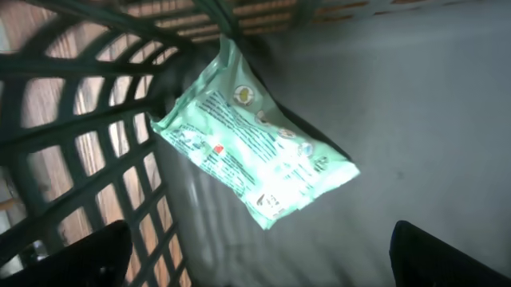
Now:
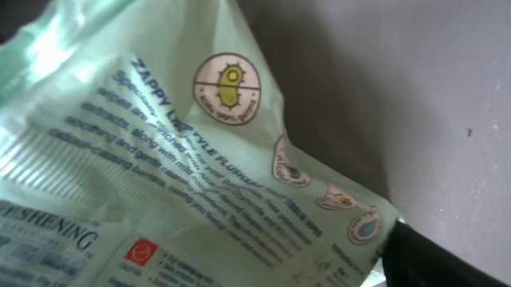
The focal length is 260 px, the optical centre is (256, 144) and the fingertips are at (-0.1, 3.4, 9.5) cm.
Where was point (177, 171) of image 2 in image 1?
[229, 120]
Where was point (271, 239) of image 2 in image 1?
[263, 149]
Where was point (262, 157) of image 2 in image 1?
[251, 116]
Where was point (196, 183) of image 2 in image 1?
[235, 124]
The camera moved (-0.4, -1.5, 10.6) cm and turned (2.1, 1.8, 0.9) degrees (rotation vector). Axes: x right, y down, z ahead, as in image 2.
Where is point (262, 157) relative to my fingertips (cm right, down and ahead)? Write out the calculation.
Match in image 1: (251, 116)
Lens distortion: too large to triangulate
Depth by eye ≈ 7.5 cm
Right of the camera = (x − centre x) × depth / focal length = (262 − 256) × 7.5 / 260 = 0.2 cm
Down from the camera = (y − centre y) × depth / focal length = (157 − 144) × 7.5 / 260 = 0.4 cm
Offset = (right, down, depth) − fingertips = (0.2, 0.4, 7.5) − (-0.1, 3.4, 9.5) = (0.3, -3.0, -2.0) cm
Is that point where the fingertips would close? no
